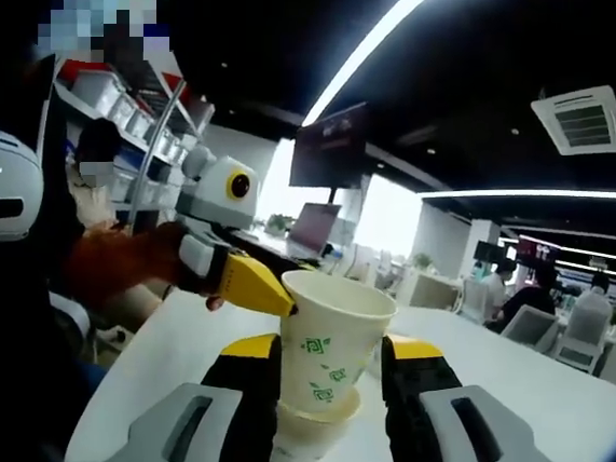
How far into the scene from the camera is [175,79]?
2056 millimetres

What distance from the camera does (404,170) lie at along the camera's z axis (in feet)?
15.206

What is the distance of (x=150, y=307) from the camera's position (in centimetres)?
58.6

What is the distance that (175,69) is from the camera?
2.235 metres

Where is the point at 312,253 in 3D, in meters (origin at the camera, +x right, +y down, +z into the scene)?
(0.018, 0.095, 0.979)

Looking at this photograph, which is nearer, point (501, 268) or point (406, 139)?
point (501, 268)

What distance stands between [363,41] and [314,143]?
4.131 feet

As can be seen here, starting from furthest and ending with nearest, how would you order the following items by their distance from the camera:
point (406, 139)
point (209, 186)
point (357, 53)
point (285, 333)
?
1. point (406, 139)
2. point (357, 53)
3. point (209, 186)
4. point (285, 333)

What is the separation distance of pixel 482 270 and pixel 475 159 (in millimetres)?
2046

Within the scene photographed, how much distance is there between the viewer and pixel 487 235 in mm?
5368

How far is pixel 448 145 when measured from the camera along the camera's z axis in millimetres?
3101

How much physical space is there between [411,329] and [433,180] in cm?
512.5

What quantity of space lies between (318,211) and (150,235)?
891 millimetres

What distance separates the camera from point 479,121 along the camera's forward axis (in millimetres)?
2098

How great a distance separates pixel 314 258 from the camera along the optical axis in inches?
35.79

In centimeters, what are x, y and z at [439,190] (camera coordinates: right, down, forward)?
(328.1, -103.9, 499.8)

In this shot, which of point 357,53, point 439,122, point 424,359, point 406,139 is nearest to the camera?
point 424,359

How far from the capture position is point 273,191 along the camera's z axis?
16.112 ft

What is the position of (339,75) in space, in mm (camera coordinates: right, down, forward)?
(292, -1650, 1990)

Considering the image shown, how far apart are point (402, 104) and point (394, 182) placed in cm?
322.4

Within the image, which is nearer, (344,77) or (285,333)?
(285,333)

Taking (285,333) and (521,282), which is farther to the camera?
(521,282)

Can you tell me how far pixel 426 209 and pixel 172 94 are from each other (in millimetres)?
6358
